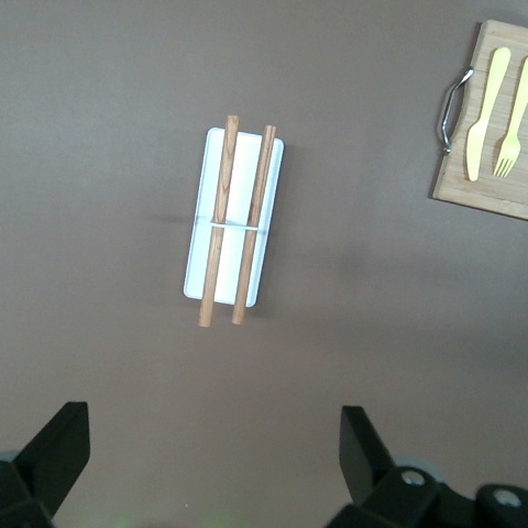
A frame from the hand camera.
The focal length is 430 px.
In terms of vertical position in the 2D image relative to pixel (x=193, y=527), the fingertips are further up.
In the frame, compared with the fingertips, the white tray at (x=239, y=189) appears higher.
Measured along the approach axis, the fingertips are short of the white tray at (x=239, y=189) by 406 mm.
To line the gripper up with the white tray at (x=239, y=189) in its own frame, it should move 6 mm to the right and 130 mm up.
